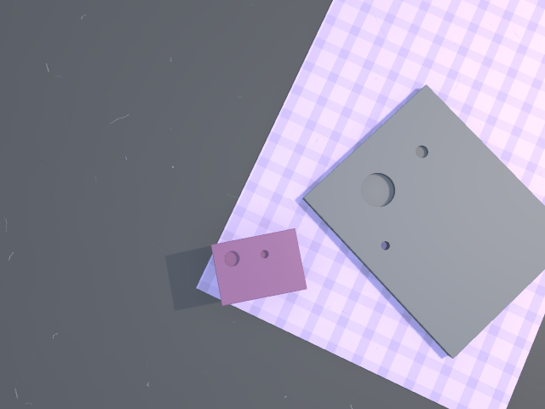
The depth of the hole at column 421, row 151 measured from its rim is 4 mm.
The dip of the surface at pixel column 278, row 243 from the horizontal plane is 0°.
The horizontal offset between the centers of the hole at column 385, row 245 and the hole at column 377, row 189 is 50 mm.
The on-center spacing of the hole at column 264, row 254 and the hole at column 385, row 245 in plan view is 108 mm.
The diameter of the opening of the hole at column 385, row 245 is 8 mm.
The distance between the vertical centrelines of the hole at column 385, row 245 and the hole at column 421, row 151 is 92 mm.
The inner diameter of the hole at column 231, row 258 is 12 mm.
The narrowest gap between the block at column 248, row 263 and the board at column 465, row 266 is 27 mm.
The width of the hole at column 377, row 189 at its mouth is 31 mm.
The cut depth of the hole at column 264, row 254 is 3 mm.
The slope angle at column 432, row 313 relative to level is 0°.
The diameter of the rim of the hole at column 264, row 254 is 7 mm.
